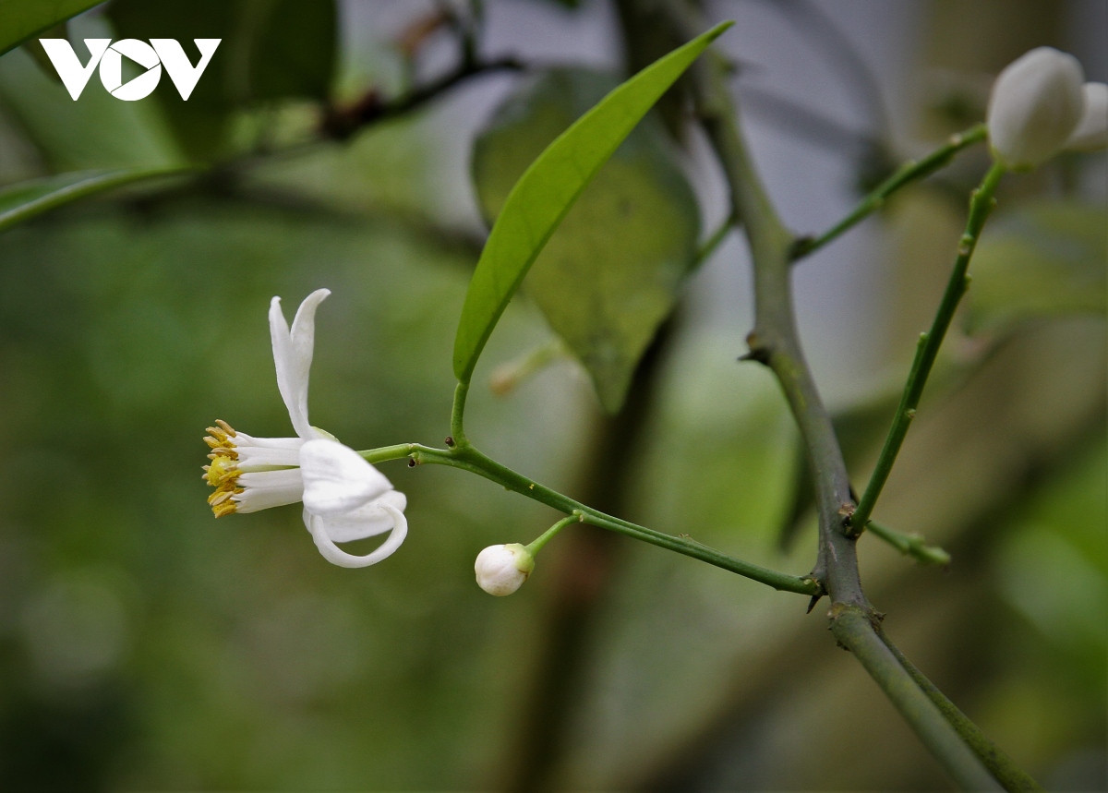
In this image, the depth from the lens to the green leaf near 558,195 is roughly 14.1 cm.
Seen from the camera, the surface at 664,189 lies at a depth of 19.5 cm.
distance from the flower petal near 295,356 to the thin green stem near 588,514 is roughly 3.9 cm
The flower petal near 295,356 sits 14.6 cm from the camera.
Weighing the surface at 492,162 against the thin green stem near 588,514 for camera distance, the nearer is the thin green stem near 588,514.
